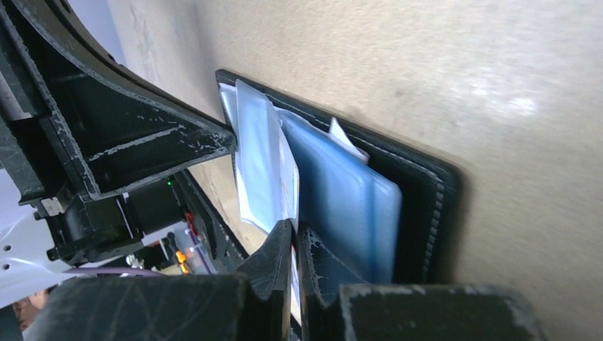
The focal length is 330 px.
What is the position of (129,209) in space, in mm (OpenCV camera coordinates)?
(-206, 46, 392)

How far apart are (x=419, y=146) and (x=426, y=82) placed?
18mm

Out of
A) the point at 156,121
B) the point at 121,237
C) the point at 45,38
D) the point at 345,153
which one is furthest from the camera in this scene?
the point at 121,237

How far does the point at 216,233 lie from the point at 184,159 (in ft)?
0.638

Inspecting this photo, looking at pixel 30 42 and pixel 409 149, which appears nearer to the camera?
pixel 409 149

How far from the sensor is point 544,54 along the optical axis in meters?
0.060

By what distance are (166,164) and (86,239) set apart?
23.3 centimetres

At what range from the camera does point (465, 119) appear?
0.077 metres

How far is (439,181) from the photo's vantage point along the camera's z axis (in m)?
0.085

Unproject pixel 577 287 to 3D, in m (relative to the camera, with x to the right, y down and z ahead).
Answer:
(0.059, 0.025, 0.069)

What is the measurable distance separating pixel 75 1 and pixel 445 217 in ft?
2.023

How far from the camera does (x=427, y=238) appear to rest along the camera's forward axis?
9.5cm

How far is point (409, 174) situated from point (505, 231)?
0.089ft

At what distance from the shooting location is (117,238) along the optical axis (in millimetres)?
369

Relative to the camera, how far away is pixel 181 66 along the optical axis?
0.875 feet

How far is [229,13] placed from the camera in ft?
0.525

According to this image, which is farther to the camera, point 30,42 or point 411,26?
point 30,42

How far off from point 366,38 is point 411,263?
70mm

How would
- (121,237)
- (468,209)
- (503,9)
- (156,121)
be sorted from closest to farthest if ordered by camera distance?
(503,9) → (468,209) → (156,121) → (121,237)

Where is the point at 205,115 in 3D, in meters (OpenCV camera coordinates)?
(-0.057, -0.032, 0.195)

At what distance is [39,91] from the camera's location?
0.147 m

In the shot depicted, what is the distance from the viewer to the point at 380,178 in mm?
95

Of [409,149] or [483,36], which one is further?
[409,149]
